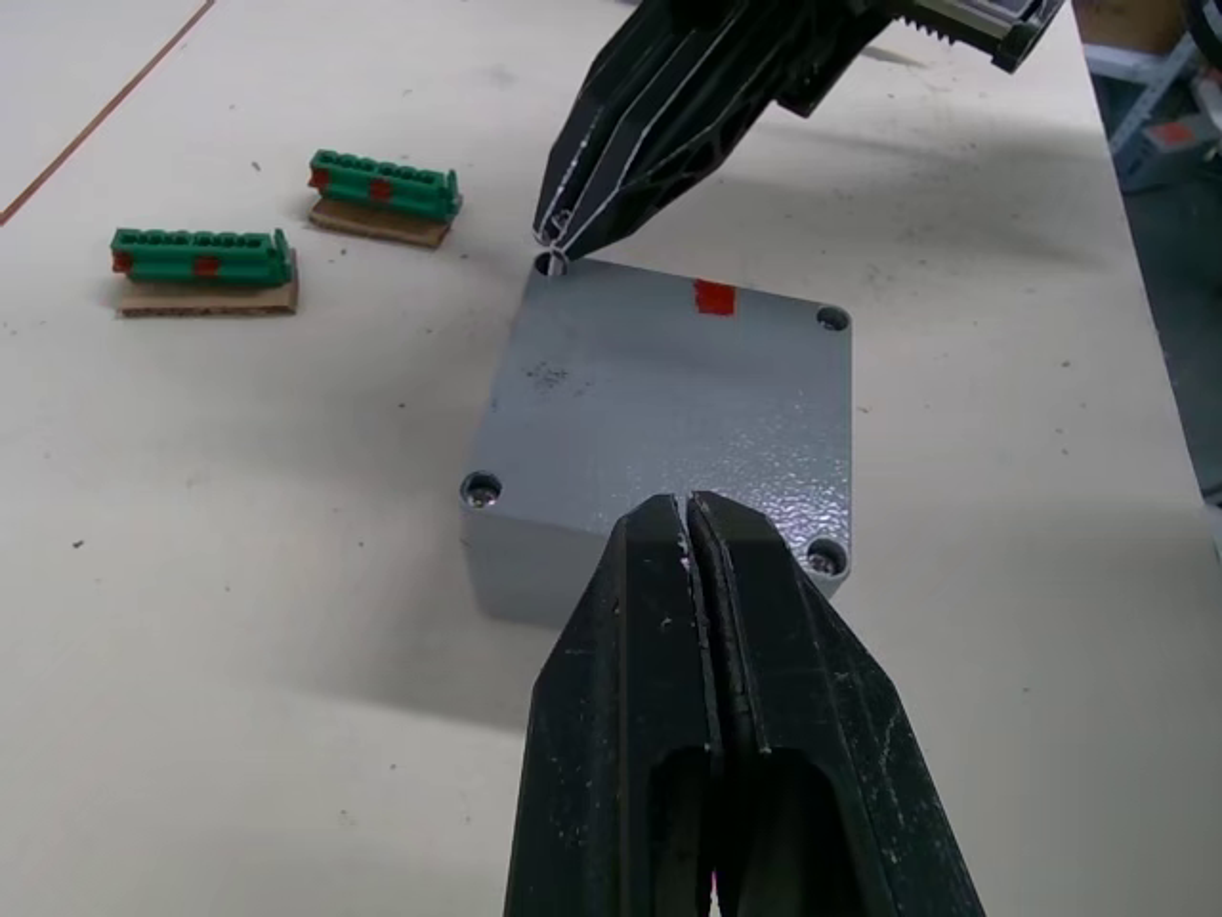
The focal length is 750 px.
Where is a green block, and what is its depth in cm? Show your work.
Position in the image: (384, 186)
Opposite edges: (312, 174), (461, 198)
Apparent size = √((461 − 312)² + (198 − 174)²) = 151 px
Actual size ≈ 4.9 cm
Depth = focal length × actual size / apparent size = 750 × 4.9 / 151 = 24.3 cm
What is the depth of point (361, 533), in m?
0.194
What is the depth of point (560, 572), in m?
0.156
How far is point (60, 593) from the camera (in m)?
0.177
